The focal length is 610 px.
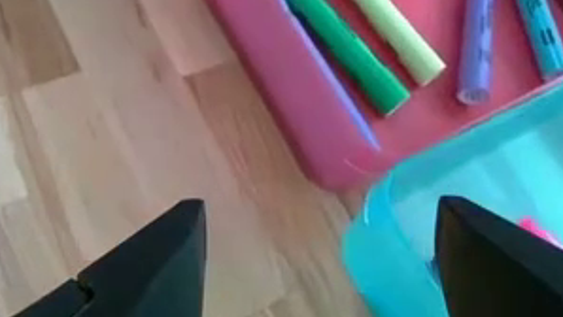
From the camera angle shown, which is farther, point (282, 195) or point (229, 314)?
point (282, 195)

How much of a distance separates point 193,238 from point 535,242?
0.05m

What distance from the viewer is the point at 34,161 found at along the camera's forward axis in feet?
0.88

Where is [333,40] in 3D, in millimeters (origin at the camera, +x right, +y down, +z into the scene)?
(28, -64, 328)

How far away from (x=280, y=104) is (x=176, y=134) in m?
0.05

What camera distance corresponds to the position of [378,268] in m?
0.27

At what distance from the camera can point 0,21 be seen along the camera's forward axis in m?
0.29

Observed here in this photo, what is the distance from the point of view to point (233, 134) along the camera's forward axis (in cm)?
30.3

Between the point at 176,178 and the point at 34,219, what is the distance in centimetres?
6.4

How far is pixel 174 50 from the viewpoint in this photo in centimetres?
31.1

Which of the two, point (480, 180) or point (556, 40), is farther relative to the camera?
point (556, 40)

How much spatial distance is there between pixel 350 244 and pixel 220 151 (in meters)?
0.07

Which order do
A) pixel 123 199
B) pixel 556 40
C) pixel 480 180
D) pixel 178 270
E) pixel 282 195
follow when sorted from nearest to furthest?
pixel 178 270
pixel 123 199
pixel 282 195
pixel 480 180
pixel 556 40

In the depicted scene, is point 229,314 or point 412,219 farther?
point 412,219

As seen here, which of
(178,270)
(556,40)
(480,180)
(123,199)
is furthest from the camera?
(556,40)

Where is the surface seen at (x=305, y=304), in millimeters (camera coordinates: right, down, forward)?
(10, 65, 281)

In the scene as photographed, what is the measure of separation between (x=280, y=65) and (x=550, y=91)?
13.1 cm

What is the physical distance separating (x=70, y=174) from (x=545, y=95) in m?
0.22

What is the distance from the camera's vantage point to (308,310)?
280 millimetres

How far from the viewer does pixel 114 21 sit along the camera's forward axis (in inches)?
12.07

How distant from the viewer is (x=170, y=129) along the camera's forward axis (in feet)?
0.96

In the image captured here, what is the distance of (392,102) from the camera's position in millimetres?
323

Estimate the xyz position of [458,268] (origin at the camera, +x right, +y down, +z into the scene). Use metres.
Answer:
(0.027, 0.017, 0.097)
